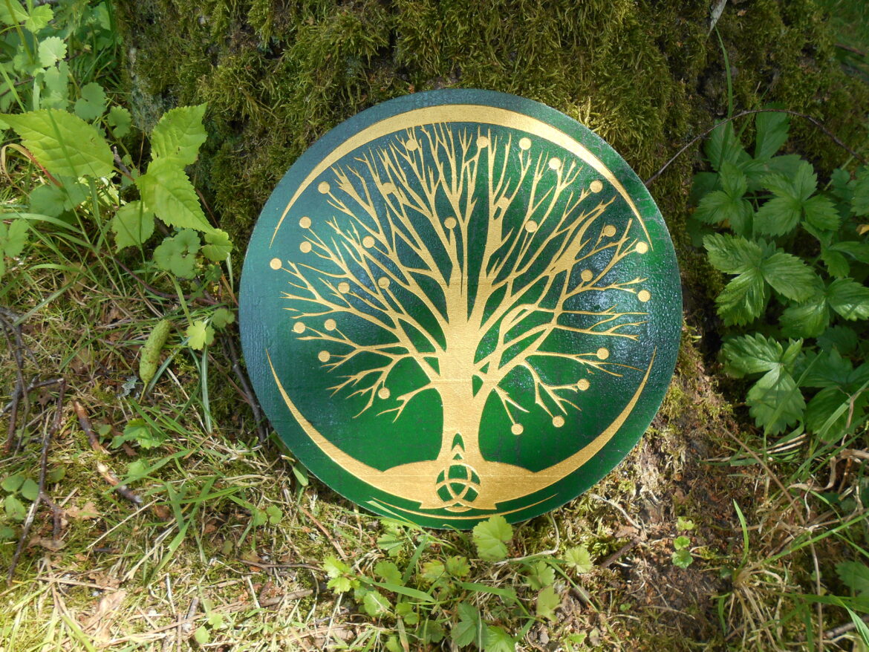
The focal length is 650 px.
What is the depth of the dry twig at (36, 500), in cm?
44.4
